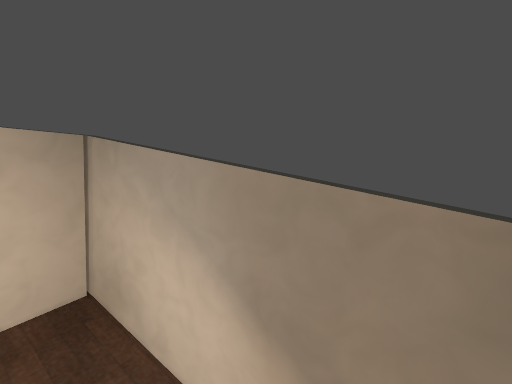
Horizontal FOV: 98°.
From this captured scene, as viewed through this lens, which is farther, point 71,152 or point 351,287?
point 71,152

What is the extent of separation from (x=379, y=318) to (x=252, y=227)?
0.956m

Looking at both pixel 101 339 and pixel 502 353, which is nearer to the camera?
pixel 502 353

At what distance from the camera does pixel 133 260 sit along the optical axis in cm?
264.7

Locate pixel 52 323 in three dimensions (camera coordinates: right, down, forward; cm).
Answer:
(-262.0, 169.3, 285.1)

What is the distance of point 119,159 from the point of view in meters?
2.583

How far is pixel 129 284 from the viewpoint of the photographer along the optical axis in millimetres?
2756

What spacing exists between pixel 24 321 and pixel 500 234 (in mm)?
4661

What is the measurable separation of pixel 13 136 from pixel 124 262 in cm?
180.9

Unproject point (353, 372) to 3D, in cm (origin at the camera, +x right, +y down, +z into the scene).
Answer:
(60.8, 112.6, 138.1)

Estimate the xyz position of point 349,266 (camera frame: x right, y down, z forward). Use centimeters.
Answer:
(56.1, 44.7, 132.9)

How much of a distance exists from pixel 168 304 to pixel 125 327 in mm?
1144

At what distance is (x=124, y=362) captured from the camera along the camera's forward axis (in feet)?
8.201

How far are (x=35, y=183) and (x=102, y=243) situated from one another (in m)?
1.038

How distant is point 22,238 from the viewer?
8.625 feet

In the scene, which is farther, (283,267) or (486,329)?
(283,267)

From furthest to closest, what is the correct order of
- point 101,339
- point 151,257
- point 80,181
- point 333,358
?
1. point 80,181
2. point 101,339
3. point 151,257
4. point 333,358

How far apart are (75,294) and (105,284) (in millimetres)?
587

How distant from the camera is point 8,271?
259.0 centimetres

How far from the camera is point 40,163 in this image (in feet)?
8.581

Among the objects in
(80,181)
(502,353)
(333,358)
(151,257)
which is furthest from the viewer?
(80,181)

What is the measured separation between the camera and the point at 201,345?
2.137m

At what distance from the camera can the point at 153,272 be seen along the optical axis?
244.7 centimetres
